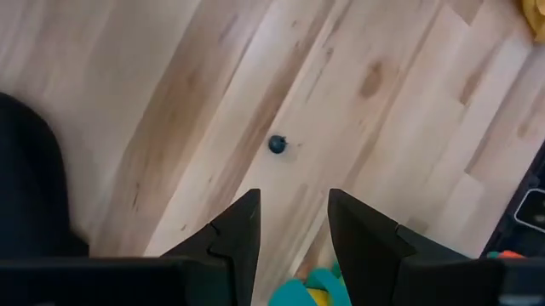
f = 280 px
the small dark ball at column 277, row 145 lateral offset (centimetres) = left: 0.8
